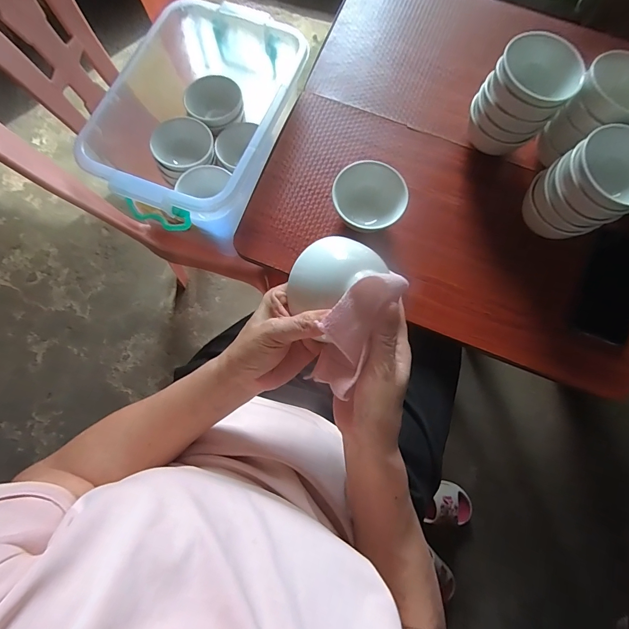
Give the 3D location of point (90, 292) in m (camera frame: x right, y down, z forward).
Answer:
(-0.654, -0.063, 0.995)

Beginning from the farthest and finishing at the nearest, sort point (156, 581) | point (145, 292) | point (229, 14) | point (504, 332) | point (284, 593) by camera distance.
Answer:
point (145, 292) → point (229, 14) → point (504, 332) → point (284, 593) → point (156, 581)

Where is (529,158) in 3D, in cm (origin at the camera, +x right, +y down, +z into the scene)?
(31.2, -22.6, 53.5)

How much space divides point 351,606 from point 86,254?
111.9cm

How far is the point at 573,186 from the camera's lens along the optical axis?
423 millimetres

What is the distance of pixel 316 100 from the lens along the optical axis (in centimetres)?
55.7

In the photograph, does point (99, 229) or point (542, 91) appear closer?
point (542, 91)

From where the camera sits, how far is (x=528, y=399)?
956 mm

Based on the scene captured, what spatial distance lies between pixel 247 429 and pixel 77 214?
1.018m

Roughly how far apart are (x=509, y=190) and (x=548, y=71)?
14.2 cm

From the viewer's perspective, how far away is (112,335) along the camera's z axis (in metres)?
0.970

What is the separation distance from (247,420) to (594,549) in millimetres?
901

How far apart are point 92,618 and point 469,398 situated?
1.012 metres

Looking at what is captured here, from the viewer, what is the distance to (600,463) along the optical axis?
2.780ft

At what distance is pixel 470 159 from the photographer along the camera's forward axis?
0.549m

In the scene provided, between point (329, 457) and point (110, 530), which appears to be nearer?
point (110, 530)

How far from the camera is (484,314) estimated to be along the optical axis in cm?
48.7

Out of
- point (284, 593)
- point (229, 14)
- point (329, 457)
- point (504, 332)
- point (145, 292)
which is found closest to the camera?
point (284, 593)

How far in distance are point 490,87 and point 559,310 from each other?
30.3 centimetres

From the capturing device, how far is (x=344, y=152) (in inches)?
21.36

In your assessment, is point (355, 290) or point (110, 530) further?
point (355, 290)

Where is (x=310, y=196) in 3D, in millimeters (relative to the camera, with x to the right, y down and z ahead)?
(-8, -171, 522)

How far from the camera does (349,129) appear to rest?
55.2 cm
